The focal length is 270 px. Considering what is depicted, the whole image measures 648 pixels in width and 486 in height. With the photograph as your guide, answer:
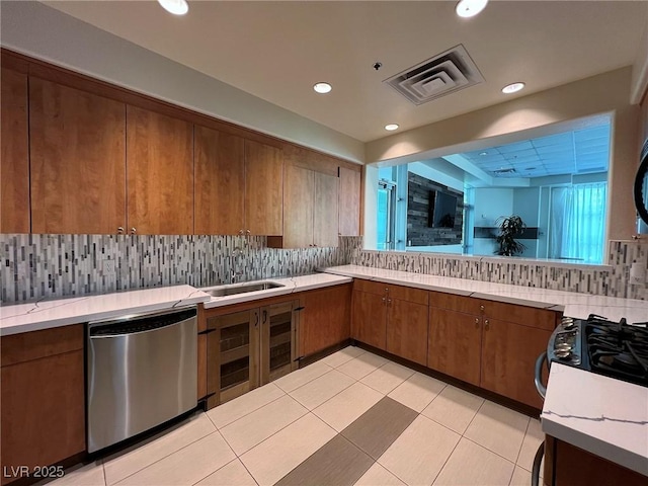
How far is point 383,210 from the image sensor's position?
15.8 feet

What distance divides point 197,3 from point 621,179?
311cm

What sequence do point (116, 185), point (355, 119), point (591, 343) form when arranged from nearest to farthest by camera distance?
point (591, 343), point (116, 185), point (355, 119)

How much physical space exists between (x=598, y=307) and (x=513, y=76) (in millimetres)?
1815

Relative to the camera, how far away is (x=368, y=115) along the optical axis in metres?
2.97

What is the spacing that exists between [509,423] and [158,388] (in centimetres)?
256

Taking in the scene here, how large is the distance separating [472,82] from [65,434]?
12.1 ft

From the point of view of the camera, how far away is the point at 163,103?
2111 mm

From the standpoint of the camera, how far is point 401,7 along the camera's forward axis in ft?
5.06

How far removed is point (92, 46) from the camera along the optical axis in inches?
69.6

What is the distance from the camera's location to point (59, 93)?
1.68 m

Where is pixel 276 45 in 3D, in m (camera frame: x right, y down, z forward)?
(-0.32, -1.36, 1.89)

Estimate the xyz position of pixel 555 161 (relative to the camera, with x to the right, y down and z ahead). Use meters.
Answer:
(4.53, -1.60, 5.37)

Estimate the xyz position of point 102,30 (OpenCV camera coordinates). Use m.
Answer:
(-1.45, -1.39, 1.80)

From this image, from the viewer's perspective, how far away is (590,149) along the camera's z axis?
4594mm

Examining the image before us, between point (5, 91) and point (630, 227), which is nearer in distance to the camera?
point (5, 91)

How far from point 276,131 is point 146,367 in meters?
2.32

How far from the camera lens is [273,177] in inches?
113

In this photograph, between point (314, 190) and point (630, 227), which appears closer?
point (630, 227)

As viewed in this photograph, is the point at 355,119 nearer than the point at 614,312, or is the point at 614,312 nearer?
the point at 614,312

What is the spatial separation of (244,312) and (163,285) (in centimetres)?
77

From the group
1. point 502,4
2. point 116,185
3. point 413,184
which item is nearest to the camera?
point 502,4

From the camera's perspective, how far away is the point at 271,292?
8.29 ft
